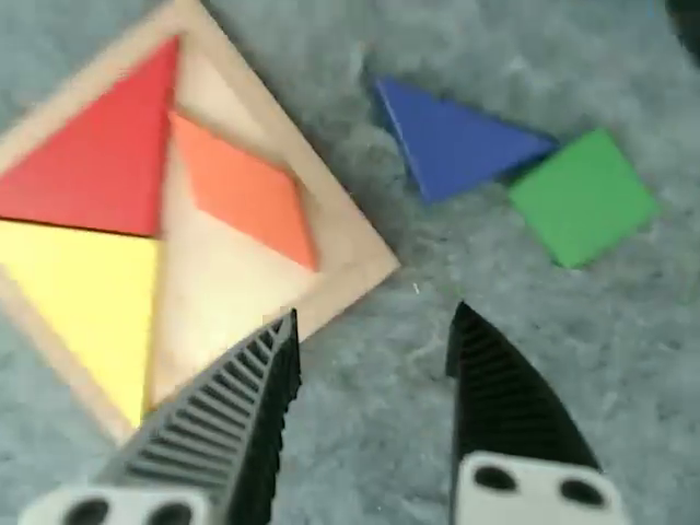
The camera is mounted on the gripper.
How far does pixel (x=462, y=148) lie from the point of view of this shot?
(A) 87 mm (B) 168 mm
(B) 168 mm
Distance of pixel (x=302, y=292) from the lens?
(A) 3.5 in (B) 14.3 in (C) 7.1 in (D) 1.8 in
(C) 7.1 in
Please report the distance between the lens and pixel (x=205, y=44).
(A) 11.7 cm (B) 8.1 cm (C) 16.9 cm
(C) 16.9 cm
